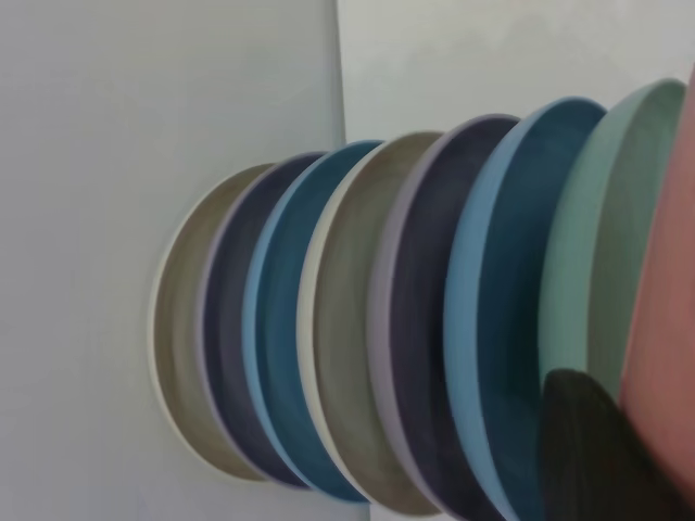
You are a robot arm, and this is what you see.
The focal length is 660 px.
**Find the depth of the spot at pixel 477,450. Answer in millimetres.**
Close to 237 millimetres.

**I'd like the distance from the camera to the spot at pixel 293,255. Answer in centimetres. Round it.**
About 32 centimetres from the camera.

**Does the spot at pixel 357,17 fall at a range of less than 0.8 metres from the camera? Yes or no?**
yes

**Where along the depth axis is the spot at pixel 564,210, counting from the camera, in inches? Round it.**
About 9 inches.

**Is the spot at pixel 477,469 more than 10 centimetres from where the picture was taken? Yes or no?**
yes

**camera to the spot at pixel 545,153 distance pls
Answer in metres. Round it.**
I'd estimate 0.27 metres.

